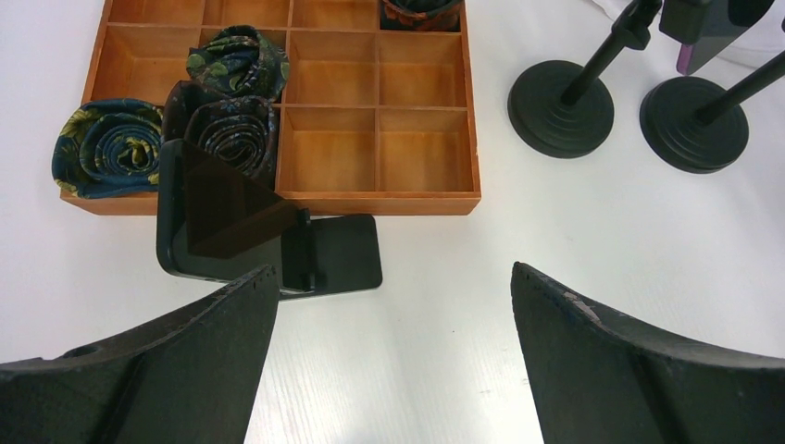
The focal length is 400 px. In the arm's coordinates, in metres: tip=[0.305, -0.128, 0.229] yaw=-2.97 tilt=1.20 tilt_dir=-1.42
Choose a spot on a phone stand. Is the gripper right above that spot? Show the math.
Phone stand: at (560, 102)
Spot straight below the gripper: (383, 321)
Error right in the image ≈ 0.181 m
Error up in the image ≈ 0.216 m
Image right, in the arm's axes = (cos(yaw), sin(yaw)) = (cos(-2.97), sin(-2.97)) = (-0.985, -0.171)
Image up, in the arm's axes = (-sin(yaw), cos(yaw)) = (0.171, -0.985)
Move = error right * image right + error up * image up = 0.181 * (-0.985, -0.171) + 0.216 * (0.171, -0.985) = (-0.141, -0.244) m
New position = tip + move = (0.305, -0.128) + (-0.141, -0.244) = (0.164, -0.372) m
Distance to move = sqrt((-0.141)^2 + (-0.244)^2) = 0.282 m
Lined up (within 0.02 m)? 0.282 >= 0.02, so no
